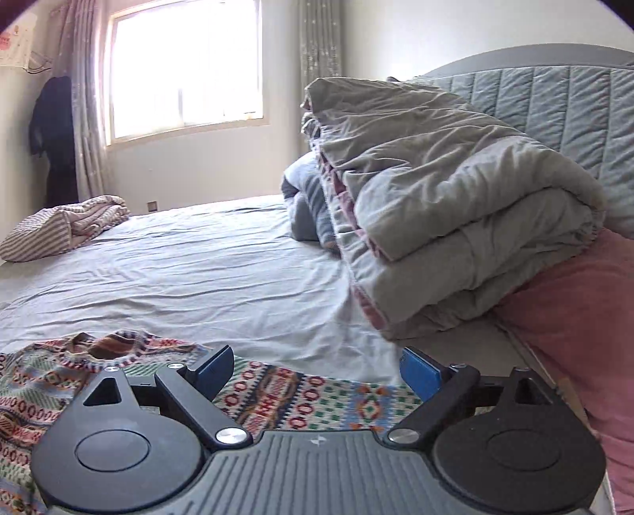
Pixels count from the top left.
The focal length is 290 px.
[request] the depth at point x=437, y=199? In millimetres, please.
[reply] It's 361 millimetres away.
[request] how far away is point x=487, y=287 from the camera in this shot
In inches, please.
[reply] Somewhere near 16.1 inches.
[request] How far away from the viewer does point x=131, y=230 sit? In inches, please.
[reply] Its depth is about 39.6 inches.
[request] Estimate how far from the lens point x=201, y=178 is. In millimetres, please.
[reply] Depth: 2125 millimetres.
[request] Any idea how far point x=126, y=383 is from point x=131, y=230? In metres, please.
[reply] About 1.193 metres, straight-line.
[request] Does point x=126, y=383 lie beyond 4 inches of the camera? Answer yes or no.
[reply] no
